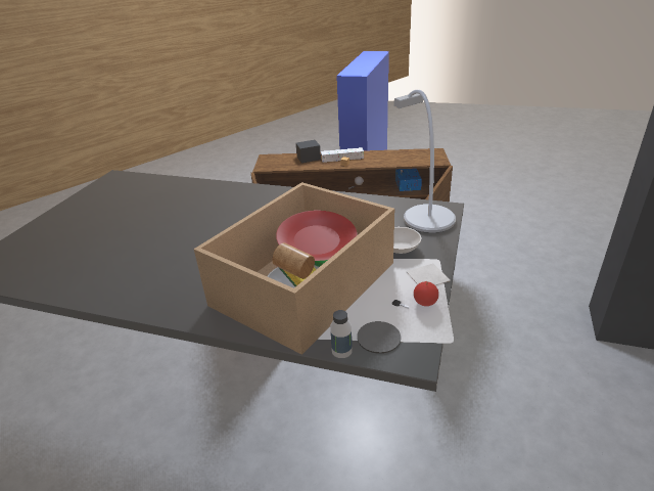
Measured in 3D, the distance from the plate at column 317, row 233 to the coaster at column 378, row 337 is 0.3 m.
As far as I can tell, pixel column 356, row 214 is 1.3 m from the camera.
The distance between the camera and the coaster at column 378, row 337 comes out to 1.1 m.
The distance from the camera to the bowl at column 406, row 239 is 1.4 m.
